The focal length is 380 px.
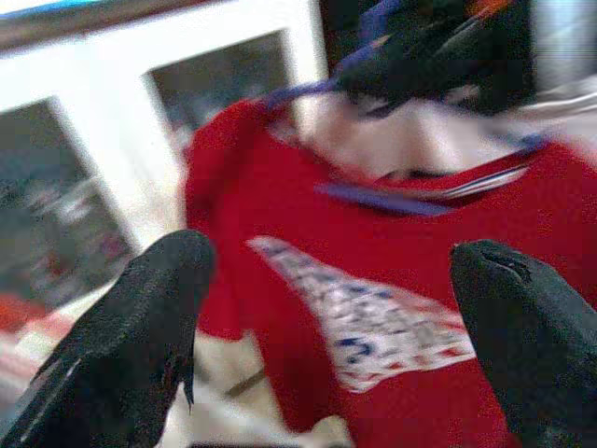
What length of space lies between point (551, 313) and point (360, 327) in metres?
0.312

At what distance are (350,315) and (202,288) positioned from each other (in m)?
0.288

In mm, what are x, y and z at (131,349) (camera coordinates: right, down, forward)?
(-28, 21, 62)

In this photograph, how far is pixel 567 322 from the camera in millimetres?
63

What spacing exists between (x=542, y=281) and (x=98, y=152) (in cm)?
57.3

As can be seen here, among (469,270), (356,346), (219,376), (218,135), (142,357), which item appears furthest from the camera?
(219,376)

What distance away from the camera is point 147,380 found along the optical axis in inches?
2.64

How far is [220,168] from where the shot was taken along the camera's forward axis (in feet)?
1.048

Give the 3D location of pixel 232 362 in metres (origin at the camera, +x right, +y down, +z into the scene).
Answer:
(-0.152, 0.306, 0.840)

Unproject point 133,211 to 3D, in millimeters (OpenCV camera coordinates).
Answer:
(-256, -19, 580)

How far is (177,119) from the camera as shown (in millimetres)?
614

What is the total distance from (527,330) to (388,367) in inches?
13.38

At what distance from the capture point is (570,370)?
60mm

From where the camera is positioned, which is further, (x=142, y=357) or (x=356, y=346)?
(x=356, y=346)

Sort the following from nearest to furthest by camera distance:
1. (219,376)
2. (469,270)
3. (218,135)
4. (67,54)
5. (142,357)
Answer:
(142,357) < (469,270) < (218,135) < (67,54) < (219,376)

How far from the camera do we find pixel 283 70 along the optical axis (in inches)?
26.05

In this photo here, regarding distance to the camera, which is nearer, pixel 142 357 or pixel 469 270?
pixel 142 357

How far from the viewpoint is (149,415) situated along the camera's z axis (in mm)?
69

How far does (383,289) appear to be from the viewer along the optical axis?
1.063ft

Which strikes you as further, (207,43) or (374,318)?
(207,43)

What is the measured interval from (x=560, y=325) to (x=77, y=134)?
584 millimetres

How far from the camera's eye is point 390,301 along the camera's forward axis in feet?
1.076

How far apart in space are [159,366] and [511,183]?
0.654 ft
